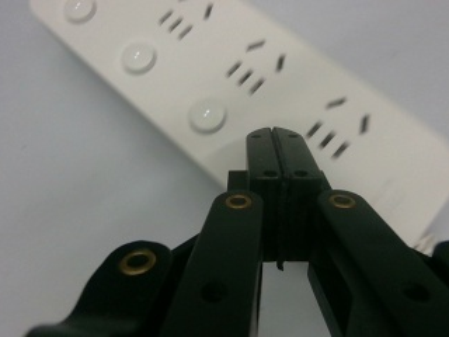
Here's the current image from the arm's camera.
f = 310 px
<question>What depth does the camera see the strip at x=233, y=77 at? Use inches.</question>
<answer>5.1</answer>
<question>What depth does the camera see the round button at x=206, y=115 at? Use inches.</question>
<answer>4.9</answer>
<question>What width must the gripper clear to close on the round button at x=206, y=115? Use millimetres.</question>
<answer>15</answer>
